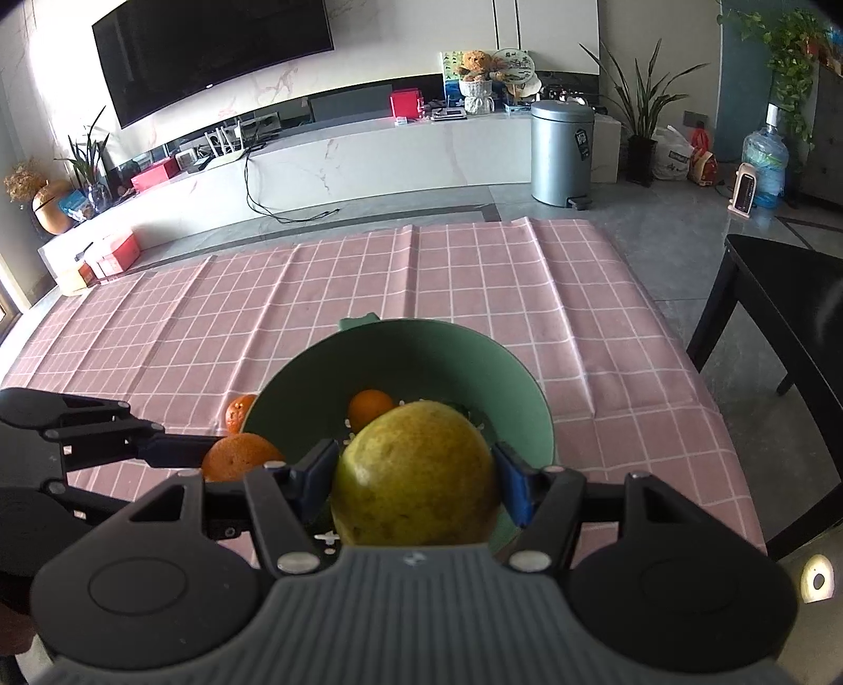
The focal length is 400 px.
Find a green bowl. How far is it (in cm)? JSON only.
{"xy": [411, 360], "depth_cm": 31.2}
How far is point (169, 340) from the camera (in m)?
0.465
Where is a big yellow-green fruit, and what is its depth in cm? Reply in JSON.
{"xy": [417, 479], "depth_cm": 10.6}
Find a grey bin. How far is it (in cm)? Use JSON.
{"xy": [563, 127], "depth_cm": 117.7}
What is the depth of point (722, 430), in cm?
27.8
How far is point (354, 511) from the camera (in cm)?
10.8
